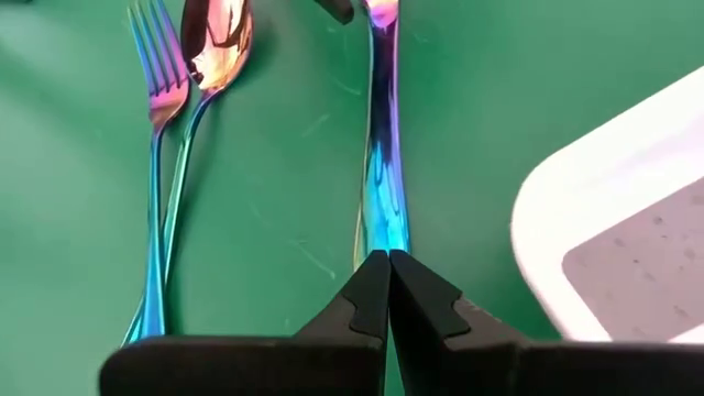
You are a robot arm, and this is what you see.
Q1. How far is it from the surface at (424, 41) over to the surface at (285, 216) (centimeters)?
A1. About 9 cm.

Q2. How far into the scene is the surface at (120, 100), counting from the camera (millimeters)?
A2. About 191 mm.

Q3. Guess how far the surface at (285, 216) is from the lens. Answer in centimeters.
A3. About 14 cm.

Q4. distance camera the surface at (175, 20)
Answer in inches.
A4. About 8 in.

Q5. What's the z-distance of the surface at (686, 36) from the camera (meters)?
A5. About 0.12 m.

